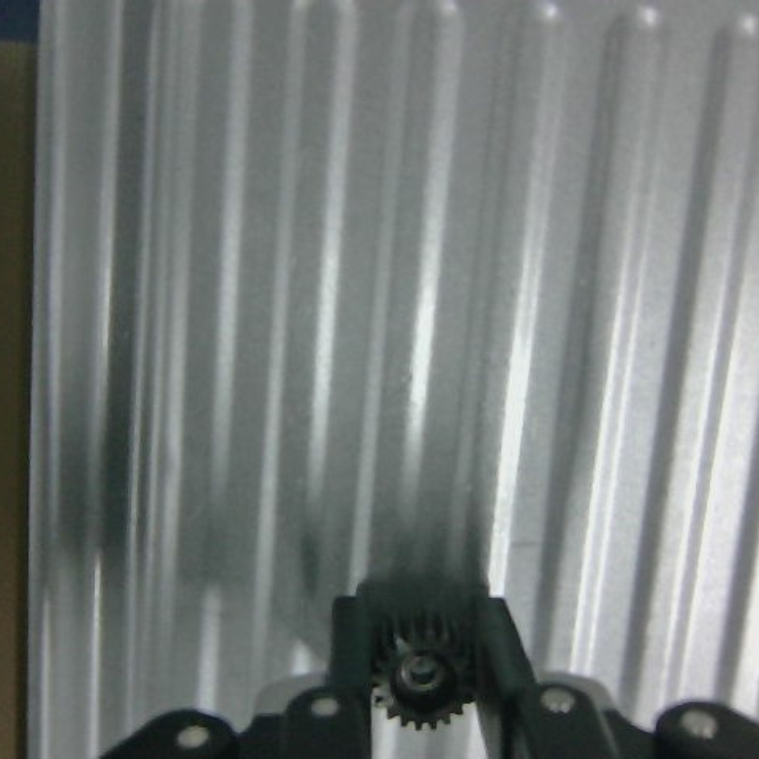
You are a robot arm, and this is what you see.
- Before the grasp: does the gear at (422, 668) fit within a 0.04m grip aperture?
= Yes.
